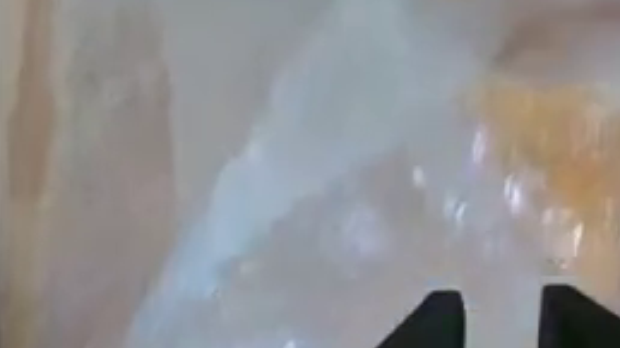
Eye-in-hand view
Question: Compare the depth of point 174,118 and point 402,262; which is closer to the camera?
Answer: Point 402,262.

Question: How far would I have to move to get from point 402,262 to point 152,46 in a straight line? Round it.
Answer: Roughly 7 inches.

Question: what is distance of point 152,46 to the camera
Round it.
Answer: Roughly 14 inches.

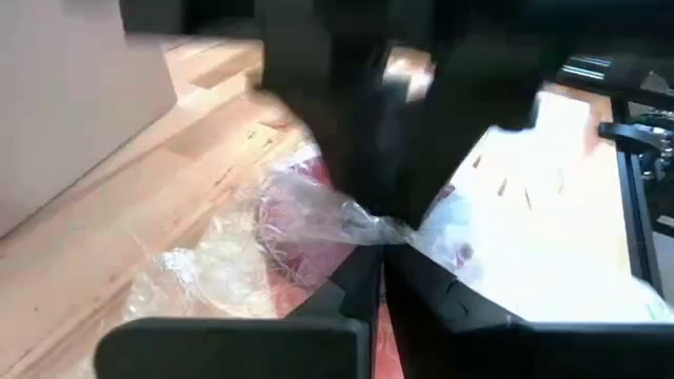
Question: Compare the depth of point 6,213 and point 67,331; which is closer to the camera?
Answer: Point 67,331.

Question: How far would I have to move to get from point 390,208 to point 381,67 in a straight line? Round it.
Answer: Roughly 2 inches.

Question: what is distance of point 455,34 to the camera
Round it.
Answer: Roughly 3 inches.

